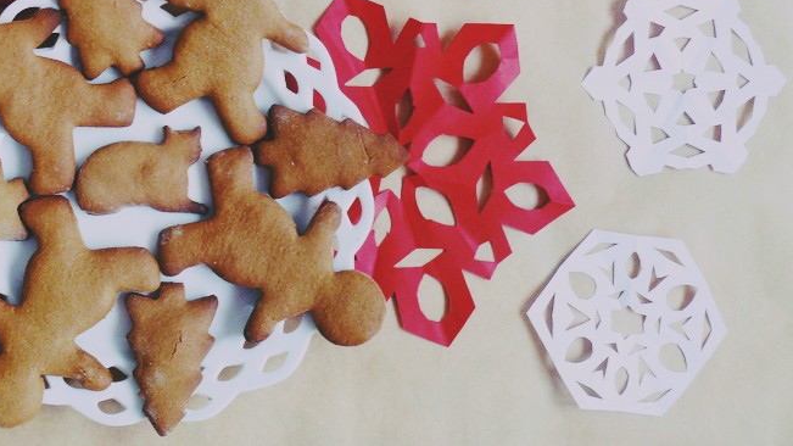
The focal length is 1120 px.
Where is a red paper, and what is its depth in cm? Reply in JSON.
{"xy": [454, 180], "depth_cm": 56.6}
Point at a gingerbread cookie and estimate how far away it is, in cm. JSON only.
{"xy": [51, 313], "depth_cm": 49.8}
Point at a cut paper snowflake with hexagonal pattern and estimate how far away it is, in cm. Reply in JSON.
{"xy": [683, 82], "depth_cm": 60.0}
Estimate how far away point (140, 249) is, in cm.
50.8
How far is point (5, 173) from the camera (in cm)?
51.5
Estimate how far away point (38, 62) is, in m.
0.506
